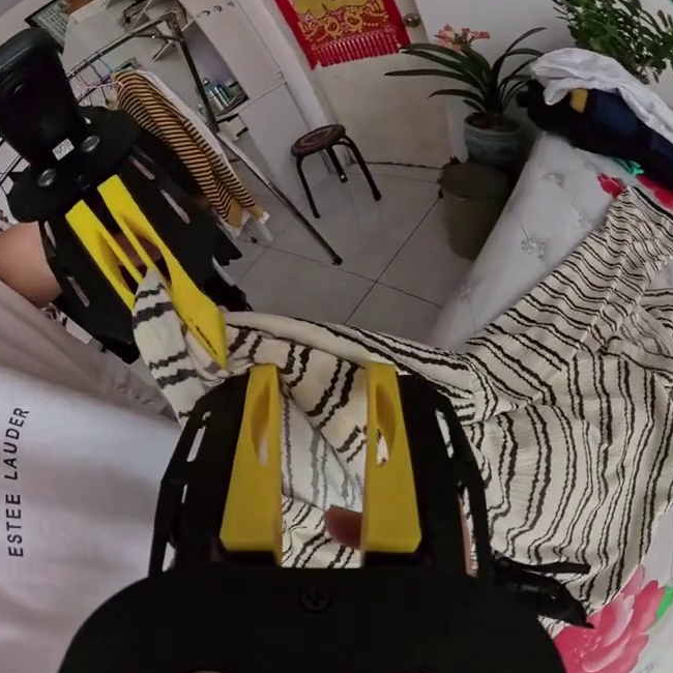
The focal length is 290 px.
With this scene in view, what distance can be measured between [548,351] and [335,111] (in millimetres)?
2609

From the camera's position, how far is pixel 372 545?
5.4 cm

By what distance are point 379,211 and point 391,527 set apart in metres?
2.346

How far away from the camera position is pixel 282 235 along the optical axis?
2437mm

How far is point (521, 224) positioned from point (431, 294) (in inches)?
46.78

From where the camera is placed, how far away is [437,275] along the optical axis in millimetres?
1684

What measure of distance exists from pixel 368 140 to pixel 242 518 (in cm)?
279.7

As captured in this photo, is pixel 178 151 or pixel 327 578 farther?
pixel 178 151

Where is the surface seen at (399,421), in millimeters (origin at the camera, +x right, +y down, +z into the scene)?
(20, 26, 86)

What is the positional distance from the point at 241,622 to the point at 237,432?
0.175 ft

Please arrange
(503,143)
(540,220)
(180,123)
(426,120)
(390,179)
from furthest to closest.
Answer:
(390,179)
(426,120)
(503,143)
(180,123)
(540,220)

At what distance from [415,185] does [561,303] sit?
2.158m

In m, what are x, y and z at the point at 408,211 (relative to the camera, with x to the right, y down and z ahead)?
(0.537, -0.913, 2.044)

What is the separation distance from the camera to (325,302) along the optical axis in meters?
1.886

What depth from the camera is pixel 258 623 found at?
3.3 centimetres

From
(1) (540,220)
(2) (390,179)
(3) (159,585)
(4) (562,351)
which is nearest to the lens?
(3) (159,585)

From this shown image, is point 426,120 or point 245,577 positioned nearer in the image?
point 245,577

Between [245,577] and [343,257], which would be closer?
[245,577]

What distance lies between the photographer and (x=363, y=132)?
85.46 inches

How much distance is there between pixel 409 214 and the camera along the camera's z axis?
2.018m

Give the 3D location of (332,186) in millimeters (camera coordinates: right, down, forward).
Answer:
(-6, -1391, 2566)

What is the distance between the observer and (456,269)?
5.444ft

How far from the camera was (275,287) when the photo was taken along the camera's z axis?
7.029ft
